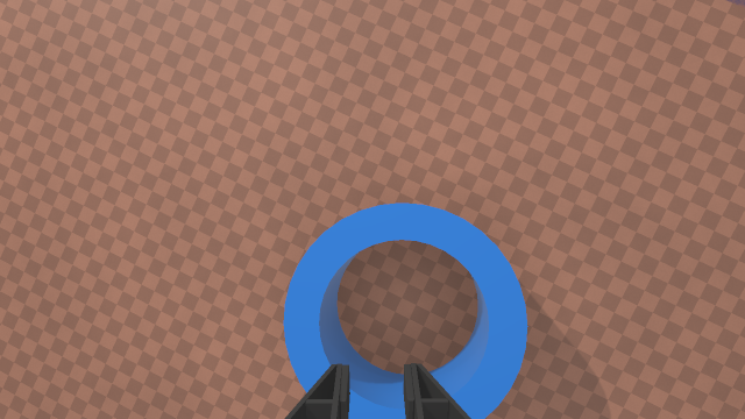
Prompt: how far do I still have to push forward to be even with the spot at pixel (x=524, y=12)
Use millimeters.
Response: About 158 mm.

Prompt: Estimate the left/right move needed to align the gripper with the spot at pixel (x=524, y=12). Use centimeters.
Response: Maybe 7.8 cm right.

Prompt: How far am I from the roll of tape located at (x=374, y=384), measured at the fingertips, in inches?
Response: I'd put it at 4.2 in.

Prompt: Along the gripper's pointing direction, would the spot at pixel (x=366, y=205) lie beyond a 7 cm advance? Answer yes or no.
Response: Yes

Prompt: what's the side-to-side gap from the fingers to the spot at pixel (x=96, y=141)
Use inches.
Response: Roughly 6.3 in left for the spot at pixel (x=96, y=141).

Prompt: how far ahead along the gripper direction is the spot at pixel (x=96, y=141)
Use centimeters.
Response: Around 16.2 cm to go.

